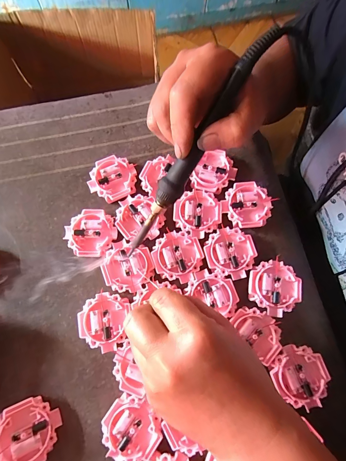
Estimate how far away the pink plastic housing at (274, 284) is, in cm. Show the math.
Edges: (277, 257), (277, 317)
True size ≈ 6.2 cm
Apparent size = 317 - 257 = 60 px
Focal length ≈ 270 px
Depth = focal length * true size / apparent size = 270 * 6.2 / 60 = 27.9 cm
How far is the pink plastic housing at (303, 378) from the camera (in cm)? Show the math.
Edges: (307, 346), (307, 412)
True size ≈ 6.3 cm
Apparent size = 412 - 346 = 66 px
Depth = focal length * true size / apparent size = 270 * 6.3 / 66 = 25.8 cm
